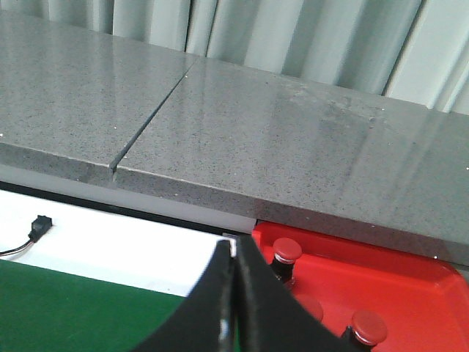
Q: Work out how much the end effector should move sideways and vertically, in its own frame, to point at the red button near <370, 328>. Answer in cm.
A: 14.3 right and 22.7 down
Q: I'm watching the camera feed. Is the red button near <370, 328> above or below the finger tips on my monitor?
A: below
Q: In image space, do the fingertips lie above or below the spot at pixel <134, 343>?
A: above
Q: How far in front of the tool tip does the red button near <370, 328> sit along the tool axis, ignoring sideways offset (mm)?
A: 208
